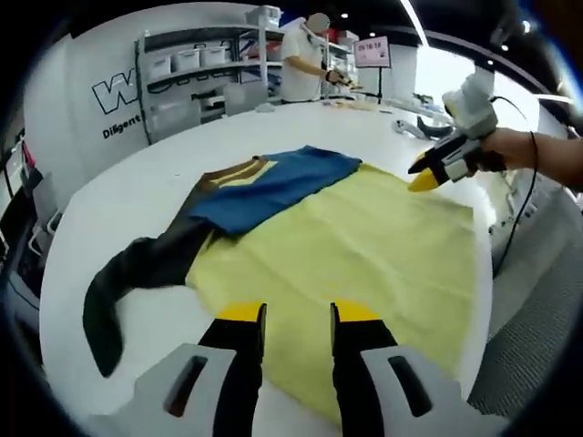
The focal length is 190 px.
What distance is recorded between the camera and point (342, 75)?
0.96 metres

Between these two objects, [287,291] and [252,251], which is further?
[252,251]

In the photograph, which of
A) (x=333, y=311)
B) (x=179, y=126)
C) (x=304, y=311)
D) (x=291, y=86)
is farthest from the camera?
(x=179, y=126)

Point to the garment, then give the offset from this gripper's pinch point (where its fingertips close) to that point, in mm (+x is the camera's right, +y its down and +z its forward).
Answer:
(264,182), offset (-46, -104, 163)

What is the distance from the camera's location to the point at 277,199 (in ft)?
0.86

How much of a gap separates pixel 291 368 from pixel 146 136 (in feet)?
8.76

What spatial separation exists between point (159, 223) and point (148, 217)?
0.04 meters

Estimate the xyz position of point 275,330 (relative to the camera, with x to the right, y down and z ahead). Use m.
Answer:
(-0.016, 0.088, 0.133)

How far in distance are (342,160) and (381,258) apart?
0.23 metres

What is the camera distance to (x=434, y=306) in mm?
134

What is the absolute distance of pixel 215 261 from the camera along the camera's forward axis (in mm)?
184

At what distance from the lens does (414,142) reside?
0.53 meters

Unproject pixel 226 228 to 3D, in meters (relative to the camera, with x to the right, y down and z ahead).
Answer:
(-0.078, 0.011, 0.206)

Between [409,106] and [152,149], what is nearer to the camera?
[152,149]

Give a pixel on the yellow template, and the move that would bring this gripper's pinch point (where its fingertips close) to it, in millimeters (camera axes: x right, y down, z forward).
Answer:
(364, 246), offset (76, -20, 74)

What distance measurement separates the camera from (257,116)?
2.795 feet

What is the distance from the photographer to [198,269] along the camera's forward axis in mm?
176

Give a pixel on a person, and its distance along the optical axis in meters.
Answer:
(301,59), 1.016 meters

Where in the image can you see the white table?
(118,205)

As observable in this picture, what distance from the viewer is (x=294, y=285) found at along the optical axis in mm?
166

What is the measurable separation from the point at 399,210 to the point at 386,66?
6.250ft
